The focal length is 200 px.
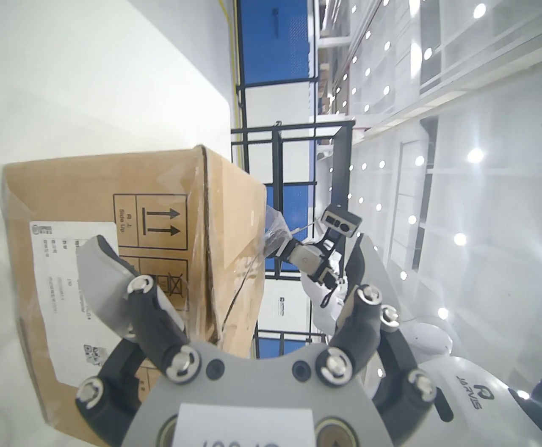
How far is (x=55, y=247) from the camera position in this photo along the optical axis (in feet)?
0.417

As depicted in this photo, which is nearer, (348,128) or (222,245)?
(222,245)

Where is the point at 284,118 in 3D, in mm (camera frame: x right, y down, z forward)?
(364, -1535, 2828)

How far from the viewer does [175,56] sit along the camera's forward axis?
350 millimetres

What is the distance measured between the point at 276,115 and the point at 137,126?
2.977 metres

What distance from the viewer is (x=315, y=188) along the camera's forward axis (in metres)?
3.009

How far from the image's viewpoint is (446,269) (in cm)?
394.6

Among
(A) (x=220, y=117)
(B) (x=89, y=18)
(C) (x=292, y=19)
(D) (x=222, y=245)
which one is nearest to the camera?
(D) (x=222, y=245)

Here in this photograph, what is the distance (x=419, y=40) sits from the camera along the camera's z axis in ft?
12.114

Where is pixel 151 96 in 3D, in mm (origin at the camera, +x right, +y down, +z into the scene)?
(-161, -196, 294)

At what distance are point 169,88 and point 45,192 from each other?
0.996 ft

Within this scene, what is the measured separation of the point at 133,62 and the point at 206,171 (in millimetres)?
270

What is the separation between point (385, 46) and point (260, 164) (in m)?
4.768

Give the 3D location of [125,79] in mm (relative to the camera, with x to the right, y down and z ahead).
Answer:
(-168, -185, 241)

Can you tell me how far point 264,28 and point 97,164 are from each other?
3.546m

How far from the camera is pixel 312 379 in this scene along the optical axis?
0.054 meters

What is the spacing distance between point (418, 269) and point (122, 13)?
6008mm

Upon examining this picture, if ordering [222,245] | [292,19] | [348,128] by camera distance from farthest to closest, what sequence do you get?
[292,19], [348,128], [222,245]

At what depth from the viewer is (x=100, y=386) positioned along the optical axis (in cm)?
6.2

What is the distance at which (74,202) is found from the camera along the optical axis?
0.121 meters

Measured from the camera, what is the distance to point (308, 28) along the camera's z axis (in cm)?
243.6

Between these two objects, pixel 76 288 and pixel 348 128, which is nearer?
pixel 76 288

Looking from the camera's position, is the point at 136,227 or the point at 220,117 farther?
the point at 220,117
